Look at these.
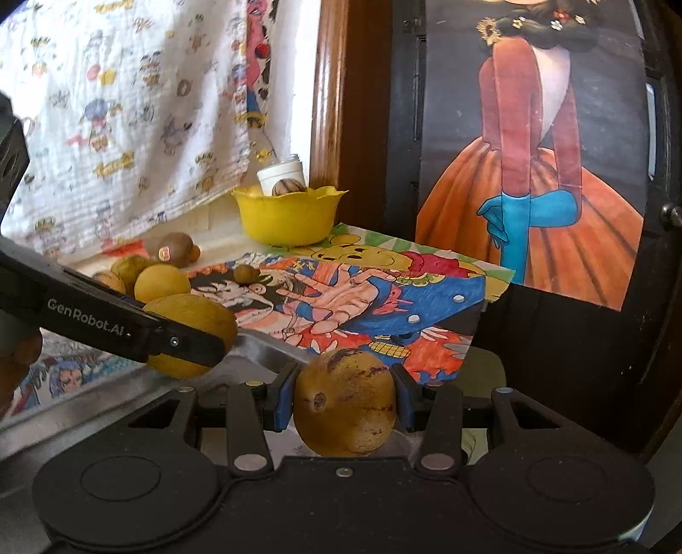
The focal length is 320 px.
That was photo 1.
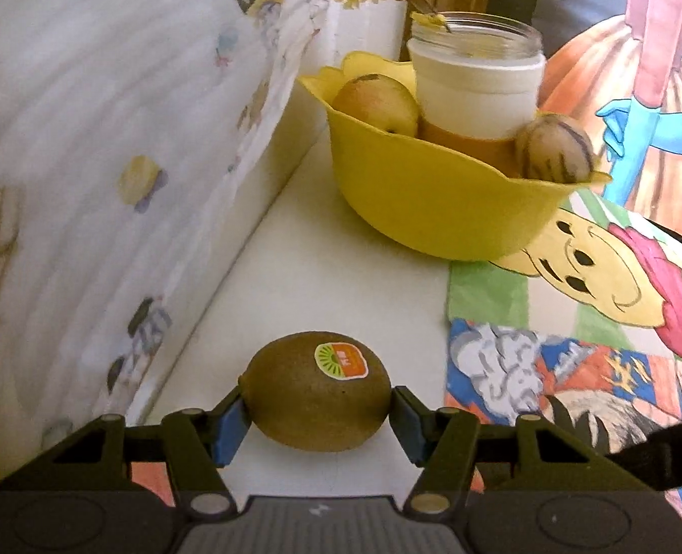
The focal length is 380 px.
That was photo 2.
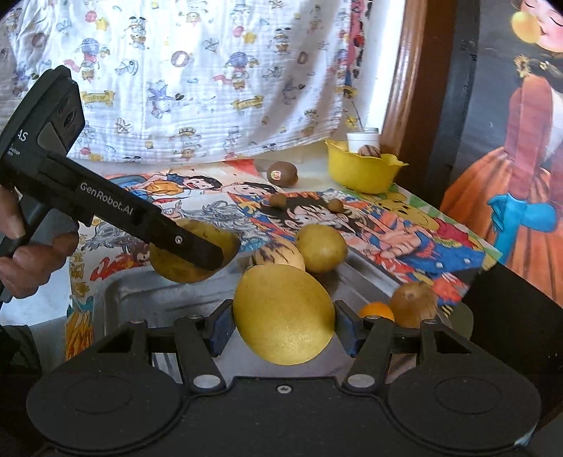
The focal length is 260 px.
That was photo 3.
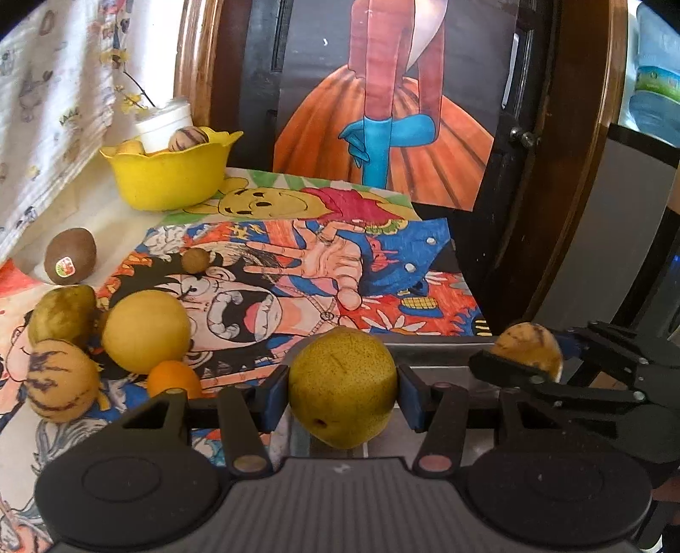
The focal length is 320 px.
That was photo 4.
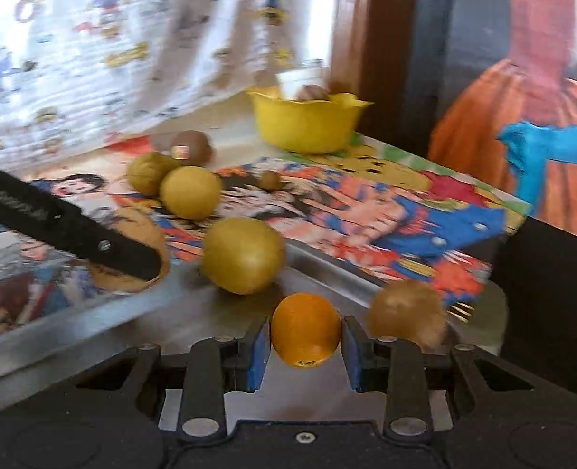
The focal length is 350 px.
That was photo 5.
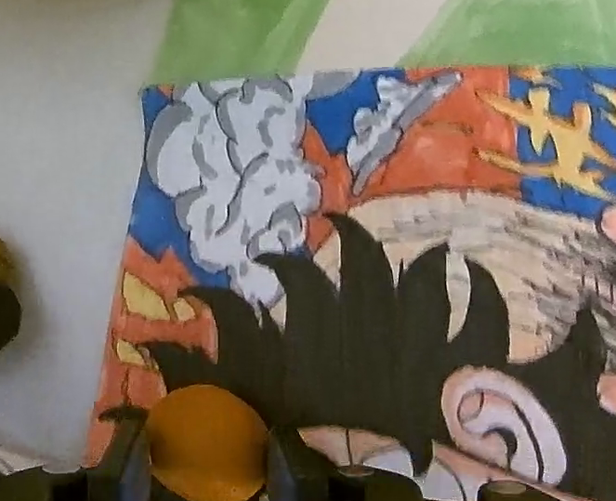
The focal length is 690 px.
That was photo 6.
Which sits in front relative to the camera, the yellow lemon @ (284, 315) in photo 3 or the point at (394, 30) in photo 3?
the yellow lemon @ (284, 315) in photo 3

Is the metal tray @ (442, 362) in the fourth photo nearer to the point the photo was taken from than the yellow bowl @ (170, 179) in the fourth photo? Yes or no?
yes

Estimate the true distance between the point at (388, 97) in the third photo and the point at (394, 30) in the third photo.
23.9cm

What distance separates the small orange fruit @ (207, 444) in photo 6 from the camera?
13.6cm

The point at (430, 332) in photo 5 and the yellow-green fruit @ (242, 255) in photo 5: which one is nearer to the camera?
the point at (430, 332) in photo 5

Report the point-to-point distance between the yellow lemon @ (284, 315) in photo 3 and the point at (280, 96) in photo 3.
54.3cm

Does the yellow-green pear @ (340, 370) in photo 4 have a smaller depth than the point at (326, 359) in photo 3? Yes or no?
yes

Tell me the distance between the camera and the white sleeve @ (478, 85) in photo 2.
17.2cm

